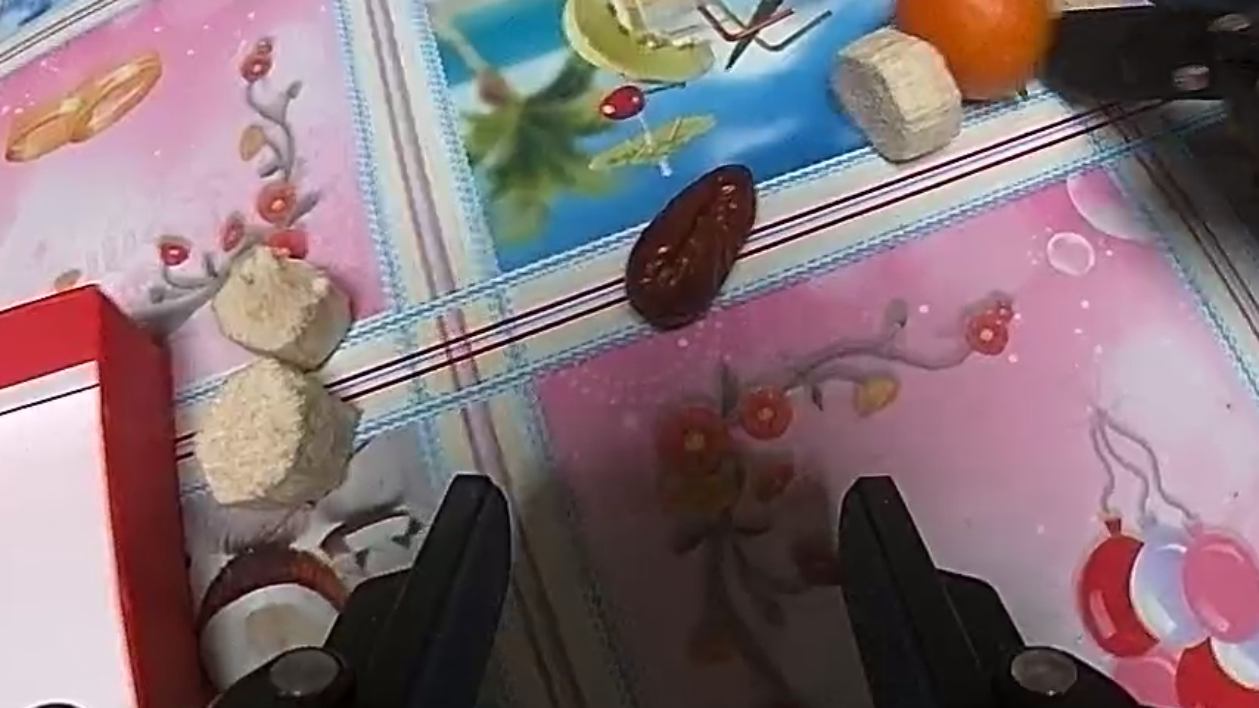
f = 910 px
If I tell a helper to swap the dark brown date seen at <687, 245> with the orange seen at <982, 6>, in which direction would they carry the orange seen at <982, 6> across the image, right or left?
left

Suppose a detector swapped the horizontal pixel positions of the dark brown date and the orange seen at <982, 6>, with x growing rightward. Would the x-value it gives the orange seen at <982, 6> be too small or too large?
too small

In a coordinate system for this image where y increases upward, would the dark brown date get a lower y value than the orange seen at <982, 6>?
yes

